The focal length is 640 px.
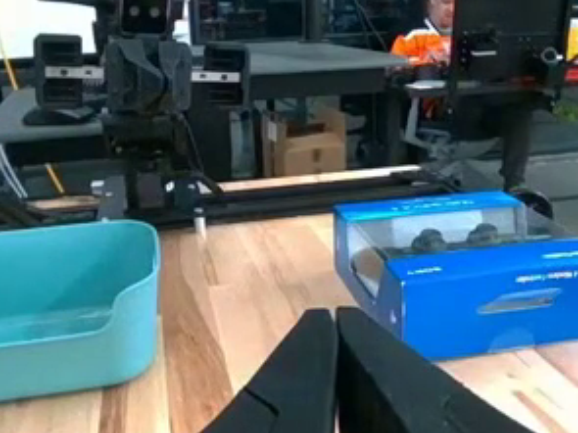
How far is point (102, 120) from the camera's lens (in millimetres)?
693

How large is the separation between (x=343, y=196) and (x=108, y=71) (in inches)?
13.50

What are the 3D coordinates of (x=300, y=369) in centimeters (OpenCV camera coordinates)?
(0.1, 1.9, 7.9)

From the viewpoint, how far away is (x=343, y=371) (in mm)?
85

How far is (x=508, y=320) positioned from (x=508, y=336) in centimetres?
1.3

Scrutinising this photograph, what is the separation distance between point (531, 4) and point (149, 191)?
2005 mm

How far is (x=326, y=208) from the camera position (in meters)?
0.77

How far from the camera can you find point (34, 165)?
3.444ft

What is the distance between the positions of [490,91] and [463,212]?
192.4 cm

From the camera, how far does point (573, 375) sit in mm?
428

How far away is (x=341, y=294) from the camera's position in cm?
55.6

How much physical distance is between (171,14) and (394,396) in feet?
1.84

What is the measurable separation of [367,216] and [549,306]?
0.567ft

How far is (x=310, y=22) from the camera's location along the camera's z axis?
1.58 metres

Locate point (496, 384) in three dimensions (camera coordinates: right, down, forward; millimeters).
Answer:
(137, 112, 419)

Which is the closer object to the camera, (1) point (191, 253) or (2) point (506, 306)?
(2) point (506, 306)

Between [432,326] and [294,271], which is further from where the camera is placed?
[294,271]

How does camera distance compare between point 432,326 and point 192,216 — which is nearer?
point 432,326

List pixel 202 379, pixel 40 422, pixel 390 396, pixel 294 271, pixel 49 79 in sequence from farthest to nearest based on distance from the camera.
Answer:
pixel 294 271 > pixel 49 79 > pixel 202 379 > pixel 40 422 > pixel 390 396

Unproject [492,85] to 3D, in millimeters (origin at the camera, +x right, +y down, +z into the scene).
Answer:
(747, -482, 2332)

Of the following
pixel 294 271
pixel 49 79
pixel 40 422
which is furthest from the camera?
pixel 294 271

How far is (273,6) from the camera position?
3.42 m

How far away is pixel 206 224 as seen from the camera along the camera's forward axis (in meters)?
0.74
